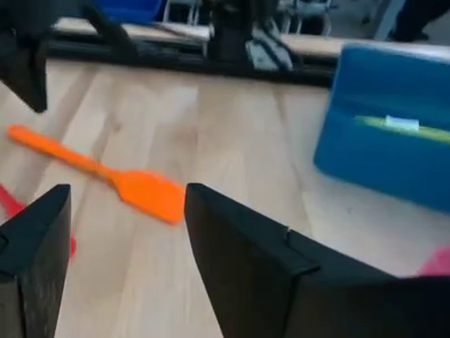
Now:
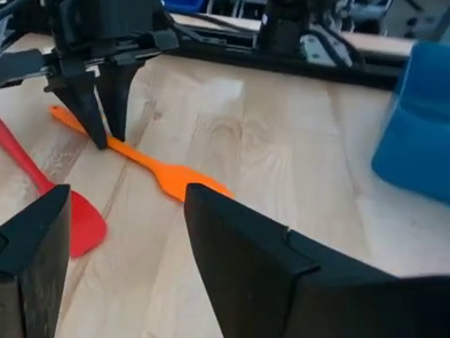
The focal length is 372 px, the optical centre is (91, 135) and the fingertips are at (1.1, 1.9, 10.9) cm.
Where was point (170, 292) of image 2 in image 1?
[137, 303]
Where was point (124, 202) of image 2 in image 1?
[89, 216]
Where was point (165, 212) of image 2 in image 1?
[128, 224]
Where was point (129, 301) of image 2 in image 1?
[100, 313]
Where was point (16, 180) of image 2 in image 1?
out of view
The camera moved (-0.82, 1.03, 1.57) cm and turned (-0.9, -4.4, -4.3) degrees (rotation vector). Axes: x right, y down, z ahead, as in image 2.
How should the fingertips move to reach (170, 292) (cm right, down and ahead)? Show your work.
Match in image 1: (137, 303)
Lens distortion: small
Without the rotation = (137, 303) rotated by (0.9, 4.4, 4.3) degrees = (153, 302)
Disparity in x = 153 - 170 = -17 px
Pixels from centre = 153 - 91 = 62 px
Depth = (focal length * move right - pixels from centre * move ahead) / disparity = (372 * (-0.82) - 62 * 1.57) / (-17) = (-305.04 - 97.34) / (-17) = -402.38 / (-17) = 23.7 cm
Right of the camera = (x - centre x) * depth / focal length = (170 - 91) * 23.7 / 372 = 5.0 cm
Down from the camera = (y - centre y) * depth / focal length = (292 - 135) * 23.7 / 372 = 10.0 cm
From the fingertips = (right, down, depth) - fingertips = (5.0, 10.0, 23.7) - (1.1, 1.9, 10.9) = (3.9, 8.1, 12.8) cm
Between the fingers? no
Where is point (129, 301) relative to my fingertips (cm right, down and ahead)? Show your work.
Match in image 1: (100, 313)
Lens distortion: small, but the shift is too small to rely on once the turn is undone
Depth ~ 23.3 cm
Right of the camera = (x - centre x) * depth / focal length = (129 - 91) * 23.3 / 372 = 2.4 cm
Down from the camera = (y - centre y) * depth / focal length = (301 - 135) * 23.3 / 372 = 10.4 cm
From the fingertips = (right, down, depth) - fingertips = (2.4, 10.4, 23.3) - (1.1, 1.9, 10.9) = (1.3, 8.5, 12.4) cm
Between the fingers? no
